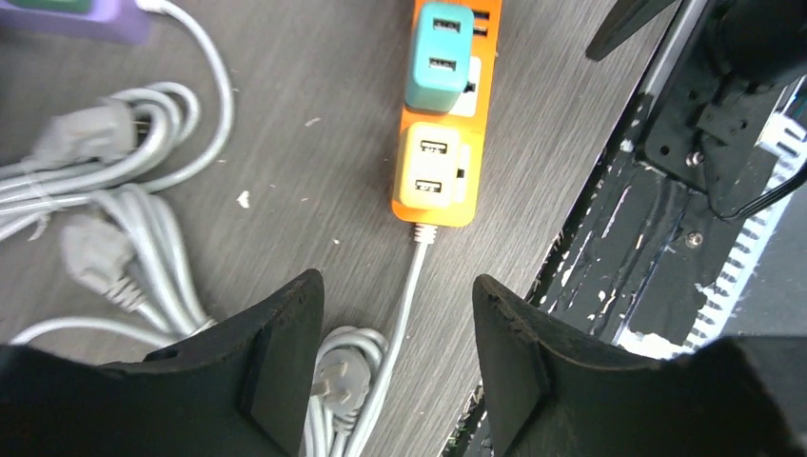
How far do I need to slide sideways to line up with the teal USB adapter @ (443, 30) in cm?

right by 2 cm

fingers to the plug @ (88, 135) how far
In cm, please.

~18 cm

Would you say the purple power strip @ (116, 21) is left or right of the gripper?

left

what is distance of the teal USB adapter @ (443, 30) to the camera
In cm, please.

~19 cm

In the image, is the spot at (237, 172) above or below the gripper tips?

above

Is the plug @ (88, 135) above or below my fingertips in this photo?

above

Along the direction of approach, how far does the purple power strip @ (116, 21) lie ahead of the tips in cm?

~15 cm

